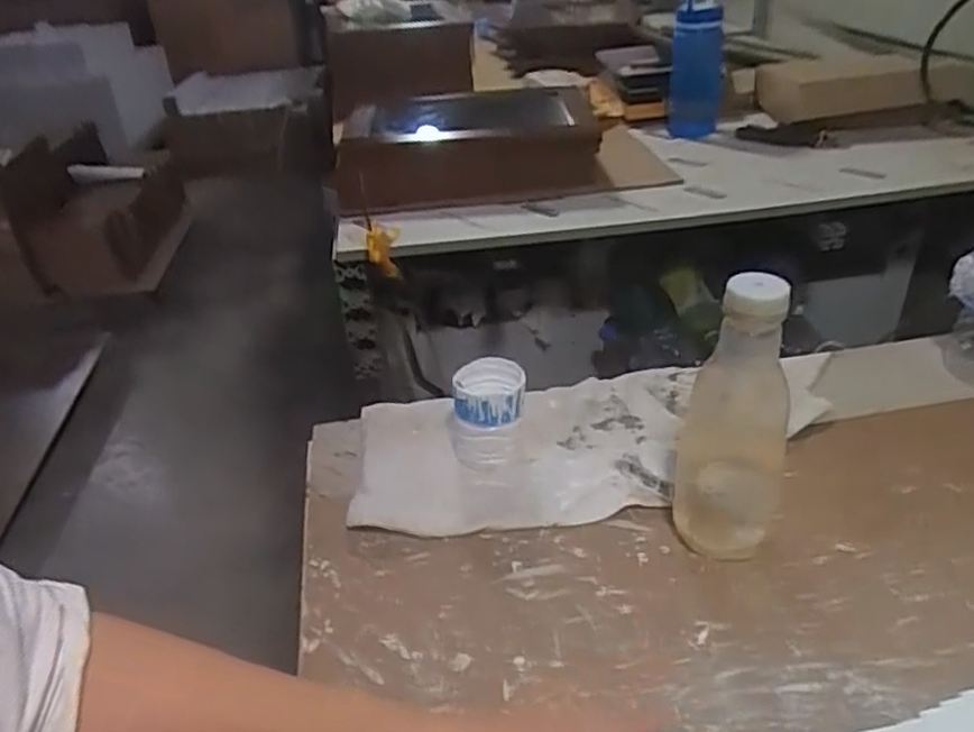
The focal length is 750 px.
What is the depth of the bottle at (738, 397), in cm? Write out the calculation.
Edge pixels: (749, 271), (720, 559)
True span: about 21.4 cm
Apparent span = sqrt((749 - 720)^2 + (559 - 271)^2) = 289 px
Distance from the camera = focal length * true span / apparent span = 750 * 21.4 / 289 = 55.5 cm
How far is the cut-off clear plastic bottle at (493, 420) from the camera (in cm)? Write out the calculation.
Edge pixels: (489, 356), (487, 470)
True span: about 10.5 cm
Apparent span = sqrt((489 - 487)^2 + (470 - 356)^2) = 114 px
Distance from the camera = focal length * true span / apparent span = 750 * 10.5 / 114 = 69.1 cm
